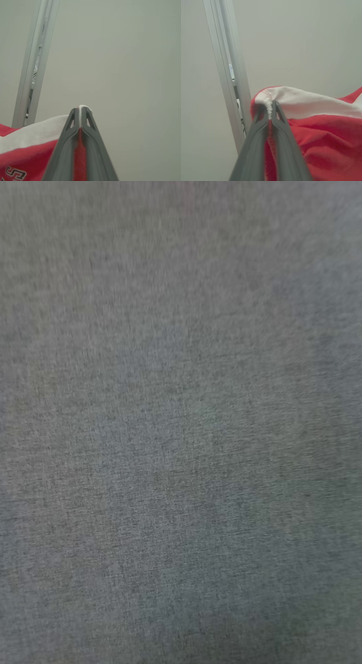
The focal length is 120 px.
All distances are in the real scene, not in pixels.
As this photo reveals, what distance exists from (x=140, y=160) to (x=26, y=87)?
0.440m

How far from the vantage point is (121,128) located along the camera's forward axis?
38.4 centimetres

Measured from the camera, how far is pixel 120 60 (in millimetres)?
399

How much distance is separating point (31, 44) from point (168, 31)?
433 millimetres

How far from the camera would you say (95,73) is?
40.7cm

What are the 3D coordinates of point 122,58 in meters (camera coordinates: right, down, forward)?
(0.097, -0.097, 0.398)

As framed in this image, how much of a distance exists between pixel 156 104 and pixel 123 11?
0.993 ft

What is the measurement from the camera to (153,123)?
37.4 centimetres

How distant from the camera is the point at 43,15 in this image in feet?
1.396

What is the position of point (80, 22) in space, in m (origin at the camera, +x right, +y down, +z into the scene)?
(-0.033, -0.221, 0.421)

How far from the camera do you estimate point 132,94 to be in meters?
0.388

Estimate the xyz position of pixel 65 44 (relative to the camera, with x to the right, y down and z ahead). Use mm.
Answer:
(-83, -155, 422)

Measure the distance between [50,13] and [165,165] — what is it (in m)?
0.603

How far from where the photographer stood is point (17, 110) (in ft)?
1.365

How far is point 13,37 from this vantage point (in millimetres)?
430

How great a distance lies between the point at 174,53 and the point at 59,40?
353 millimetres

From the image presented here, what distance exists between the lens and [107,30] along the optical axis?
16.13 inches

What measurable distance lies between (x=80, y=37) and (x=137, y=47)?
0.181 m
